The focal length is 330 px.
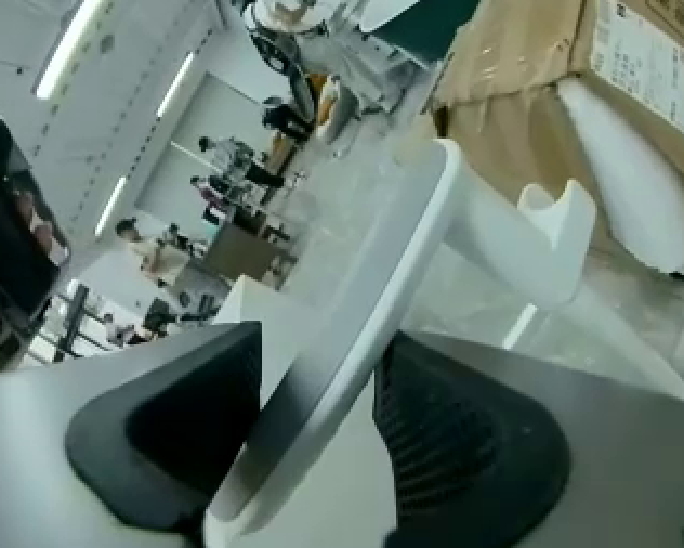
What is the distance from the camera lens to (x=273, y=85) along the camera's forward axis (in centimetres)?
451.2

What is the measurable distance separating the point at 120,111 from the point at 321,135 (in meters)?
2.97

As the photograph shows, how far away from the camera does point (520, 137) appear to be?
1.192 ft

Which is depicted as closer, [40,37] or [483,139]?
[483,139]

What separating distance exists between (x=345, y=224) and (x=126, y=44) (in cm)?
333.4

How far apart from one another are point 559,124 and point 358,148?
2741mm

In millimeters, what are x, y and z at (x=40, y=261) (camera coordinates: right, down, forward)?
(-173, 5, 151)

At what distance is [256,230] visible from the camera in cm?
298.4

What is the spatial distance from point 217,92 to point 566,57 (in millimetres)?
5208

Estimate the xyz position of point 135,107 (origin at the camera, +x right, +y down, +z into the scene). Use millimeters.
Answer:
(-3068, -2281, 3815)

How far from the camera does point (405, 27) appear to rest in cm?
142.1

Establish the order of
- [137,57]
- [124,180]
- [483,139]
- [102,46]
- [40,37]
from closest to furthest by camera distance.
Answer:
[483,139] < [40,37] < [102,46] < [137,57] < [124,180]

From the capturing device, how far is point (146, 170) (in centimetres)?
428.2

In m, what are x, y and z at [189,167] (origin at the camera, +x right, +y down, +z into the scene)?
(-2.363, -1.537, 4.536)

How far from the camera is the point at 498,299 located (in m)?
1.07

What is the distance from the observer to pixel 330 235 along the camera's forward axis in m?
2.58

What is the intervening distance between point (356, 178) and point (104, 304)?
16.172ft

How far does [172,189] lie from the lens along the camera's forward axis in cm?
455.8

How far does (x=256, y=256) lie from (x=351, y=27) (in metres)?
2.08

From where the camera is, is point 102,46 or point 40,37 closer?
point 40,37

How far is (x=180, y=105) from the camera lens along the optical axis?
4.12 metres

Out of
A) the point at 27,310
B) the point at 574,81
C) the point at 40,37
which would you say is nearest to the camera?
the point at 27,310

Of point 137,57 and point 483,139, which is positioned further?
point 137,57
